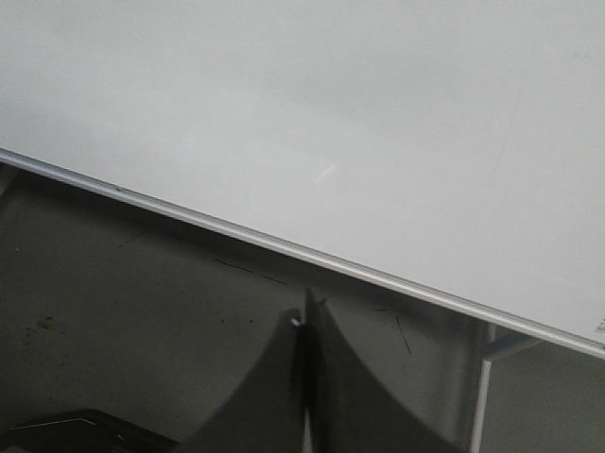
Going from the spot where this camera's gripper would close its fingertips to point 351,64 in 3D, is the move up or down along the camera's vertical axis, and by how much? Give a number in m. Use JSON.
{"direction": "up", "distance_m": 0.154}

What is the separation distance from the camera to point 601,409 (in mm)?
1037

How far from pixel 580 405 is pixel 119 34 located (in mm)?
1156

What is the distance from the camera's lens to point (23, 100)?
18.60 inches

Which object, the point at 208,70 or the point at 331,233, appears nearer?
the point at 208,70

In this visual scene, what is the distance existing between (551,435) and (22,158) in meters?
1.118

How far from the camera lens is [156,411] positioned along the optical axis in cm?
103.4

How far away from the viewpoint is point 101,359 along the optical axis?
1081 millimetres

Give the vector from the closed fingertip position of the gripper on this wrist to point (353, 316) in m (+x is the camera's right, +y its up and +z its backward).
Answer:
(0.129, -0.217, -1.032)

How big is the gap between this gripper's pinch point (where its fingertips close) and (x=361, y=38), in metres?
0.303

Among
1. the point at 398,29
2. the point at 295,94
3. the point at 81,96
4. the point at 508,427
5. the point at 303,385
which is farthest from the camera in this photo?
the point at 508,427

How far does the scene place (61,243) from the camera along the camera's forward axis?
3.929 feet

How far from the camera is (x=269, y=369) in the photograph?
0.083m

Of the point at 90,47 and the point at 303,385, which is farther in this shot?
the point at 90,47

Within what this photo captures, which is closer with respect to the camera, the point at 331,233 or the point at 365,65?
the point at 365,65

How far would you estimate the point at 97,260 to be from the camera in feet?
3.887

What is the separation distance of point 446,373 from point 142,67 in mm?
981

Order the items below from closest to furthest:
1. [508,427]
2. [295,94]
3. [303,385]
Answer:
[303,385] → [295,94] → [508,427]

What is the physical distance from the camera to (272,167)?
0.444 meters

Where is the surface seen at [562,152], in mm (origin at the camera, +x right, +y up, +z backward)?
(207, 50, -369)

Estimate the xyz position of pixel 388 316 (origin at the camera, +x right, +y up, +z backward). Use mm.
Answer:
(219, -250, -1154)

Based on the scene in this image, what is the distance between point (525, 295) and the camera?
0.444 m

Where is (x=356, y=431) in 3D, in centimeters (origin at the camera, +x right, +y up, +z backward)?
(0.8, -3.0, -6.4)

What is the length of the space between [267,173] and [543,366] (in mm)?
929

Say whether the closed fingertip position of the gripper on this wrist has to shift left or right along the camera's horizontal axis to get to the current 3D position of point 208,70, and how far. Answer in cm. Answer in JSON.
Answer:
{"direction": "left", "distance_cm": 8.3}

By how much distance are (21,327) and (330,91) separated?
105.0cm

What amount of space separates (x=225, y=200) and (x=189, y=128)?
8.0 centimetres
